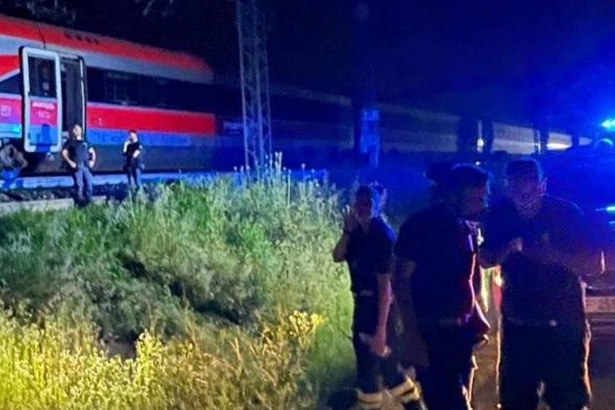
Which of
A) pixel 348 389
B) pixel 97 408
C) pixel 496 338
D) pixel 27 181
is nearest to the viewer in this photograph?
pixel 97 408

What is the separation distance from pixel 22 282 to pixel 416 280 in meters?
2.98

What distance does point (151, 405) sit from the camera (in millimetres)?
4403

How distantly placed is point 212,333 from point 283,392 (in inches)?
58.4

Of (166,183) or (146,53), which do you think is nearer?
(166,183)

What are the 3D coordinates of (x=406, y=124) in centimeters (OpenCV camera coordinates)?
(386, -320, 3293)

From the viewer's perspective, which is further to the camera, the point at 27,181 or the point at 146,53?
the point at 146,53

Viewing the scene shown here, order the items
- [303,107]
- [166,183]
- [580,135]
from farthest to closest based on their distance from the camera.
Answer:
[303,107]
[580,135]
[166,183]

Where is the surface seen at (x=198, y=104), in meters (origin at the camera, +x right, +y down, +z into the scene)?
(-2.81, -2.59, 21.00)

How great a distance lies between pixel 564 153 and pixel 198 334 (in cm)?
387

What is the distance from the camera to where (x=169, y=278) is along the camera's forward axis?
7.14 meters

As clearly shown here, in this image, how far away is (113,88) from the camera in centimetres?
1764

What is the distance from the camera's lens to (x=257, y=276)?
295 inches

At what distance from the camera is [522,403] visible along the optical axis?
4347mm

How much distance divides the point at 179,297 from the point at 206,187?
3.30 m

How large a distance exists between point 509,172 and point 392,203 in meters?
11.5

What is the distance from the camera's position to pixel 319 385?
566 cm

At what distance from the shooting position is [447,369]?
13.8 feet

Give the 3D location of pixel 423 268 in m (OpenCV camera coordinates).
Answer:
(0.57, 0.32, 4.23)

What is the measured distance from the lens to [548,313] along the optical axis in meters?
4.33

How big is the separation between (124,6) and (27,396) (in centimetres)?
2249

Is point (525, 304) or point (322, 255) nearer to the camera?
point (525, 304)

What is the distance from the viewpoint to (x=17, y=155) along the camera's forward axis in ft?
51.4
